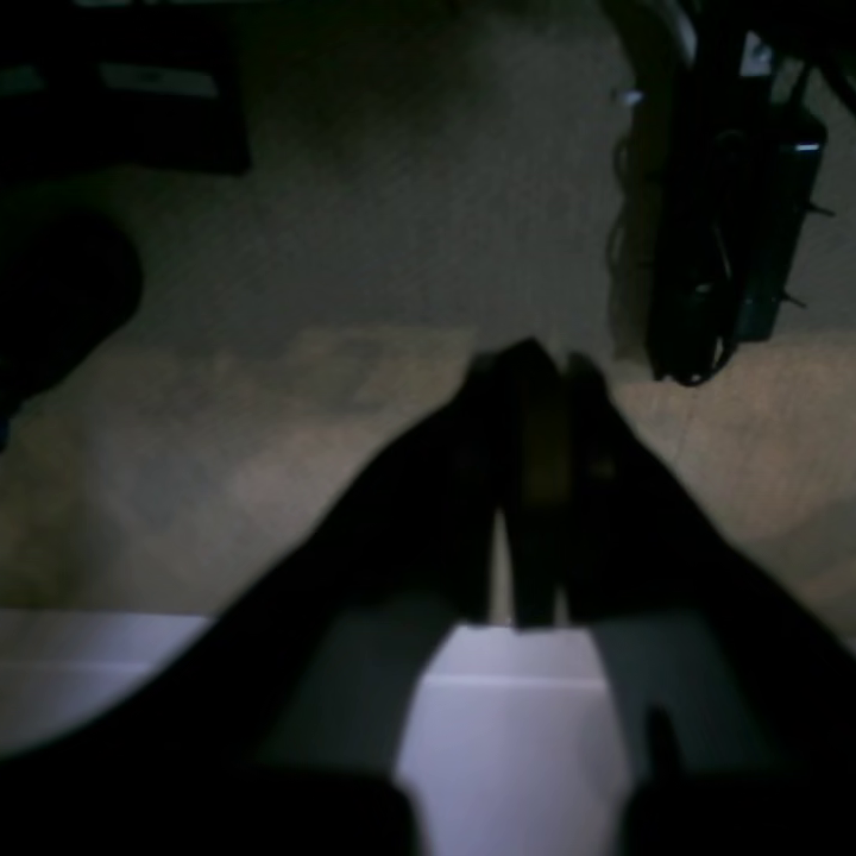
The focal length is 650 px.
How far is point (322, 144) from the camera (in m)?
0.569
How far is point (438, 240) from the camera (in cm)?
62.7
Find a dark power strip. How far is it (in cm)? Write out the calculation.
Location: (731, 237)
Opposite edges: (665, 186), (815, 207)
Size in the image = sqrt((815 - 665)^2 + (207 - 186)^2) = 151 px
True size: about 12.8 cm
Distance = focal length * true size / size in the image = 650 * 12.8 / 151 = 55.1 cm
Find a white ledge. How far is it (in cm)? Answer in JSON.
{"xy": [507, 762], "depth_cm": 106.3}
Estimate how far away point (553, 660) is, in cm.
116.6
